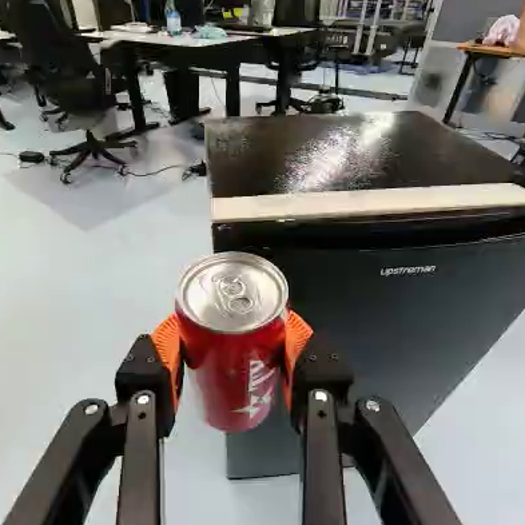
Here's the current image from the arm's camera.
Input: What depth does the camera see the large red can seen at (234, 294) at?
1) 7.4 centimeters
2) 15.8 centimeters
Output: 2) 15.8 centimeters
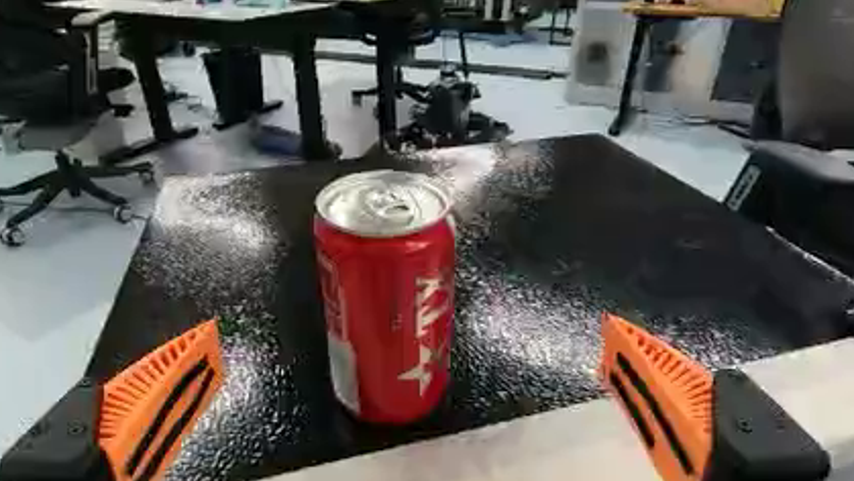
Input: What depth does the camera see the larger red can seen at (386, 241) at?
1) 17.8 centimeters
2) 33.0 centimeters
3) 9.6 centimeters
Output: 1) 17.8 centimeters
